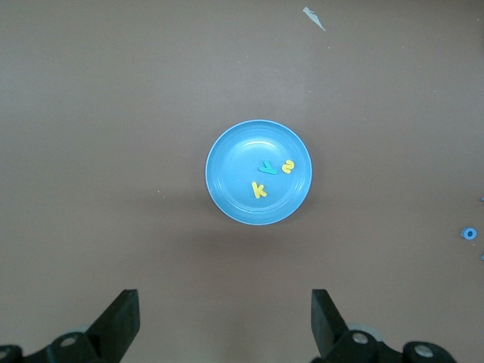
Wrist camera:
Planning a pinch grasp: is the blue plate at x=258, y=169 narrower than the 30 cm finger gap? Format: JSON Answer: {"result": true}
